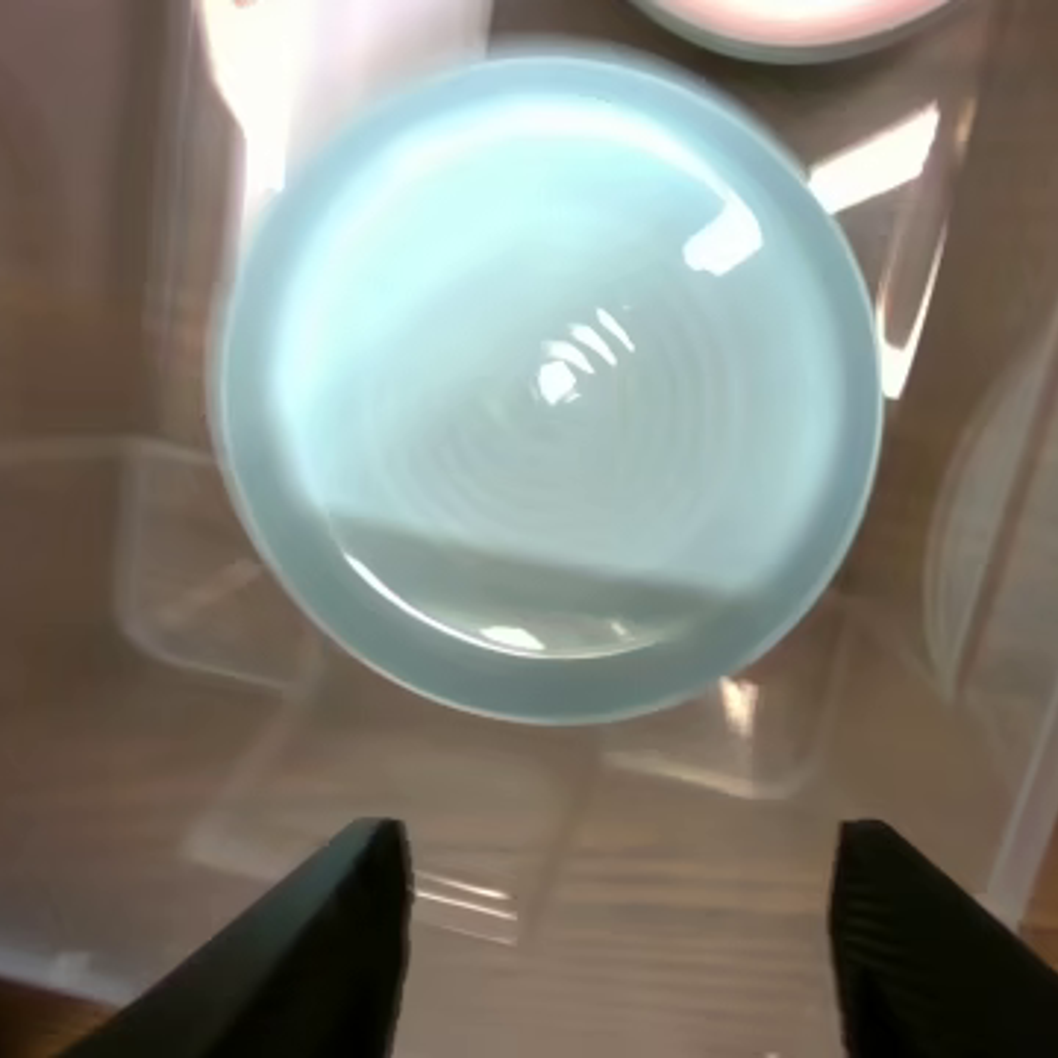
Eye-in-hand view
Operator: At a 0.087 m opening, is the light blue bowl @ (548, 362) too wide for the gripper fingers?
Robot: Yes.
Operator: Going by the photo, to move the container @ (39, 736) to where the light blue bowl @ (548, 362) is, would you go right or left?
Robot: right
